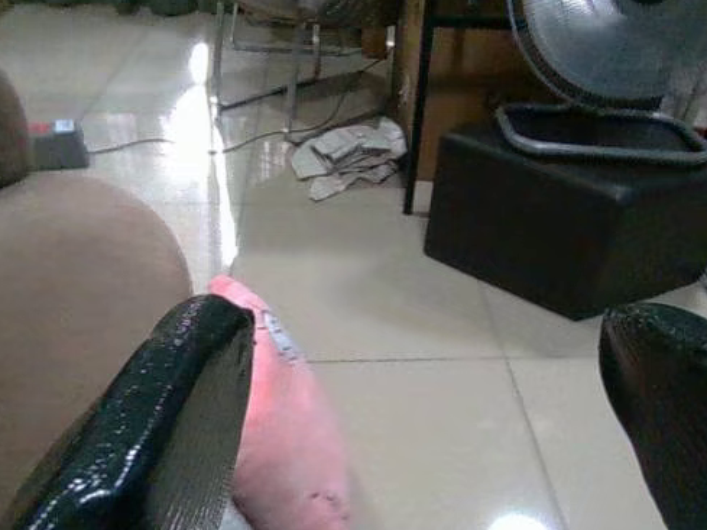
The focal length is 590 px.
Please tell me the depth of the tiled floor at (x=500, y=411) as seen from the camera.
[A] 1.706 m
[B] 0.959 m
[B]
From this vantage point, how far off is the black box at (x=587, y=216)?
[A] 1.001 m
[B] 1.960 m
[A]
Need to know the nearer one: the spot at (x=87, y=301) or the spot at (x=414, y=443).
[A] the spot at (x=414, y=443)
[B] the spot at (x=87, y=301)
[B]
Depth estimate for the standing fan at (x=645, y=22), please.
[A] 0.956 m
[B] 0.551 m
[A]
What depth does the camera see the spot at (x=496, y=500) at?
[A] 0.403 m
[B] 0.841 m
[C] 1.755 m
[D] 0.193 m
[B]
Measure how much further back the spot at (x=440, y=186) is relative to the spot at (x=289, y=514).
[A] 0.534 m
[B] 0.308 m
[C] 0.103 m
[D] 0.178 m
[A]
The spot at (x=490, y=161) vs the spot at (x=428, y=109), which is nearer the lens?
[A] the spot at (x=490, y=161)
[B] the spot at (x=428, y=109)
[A]
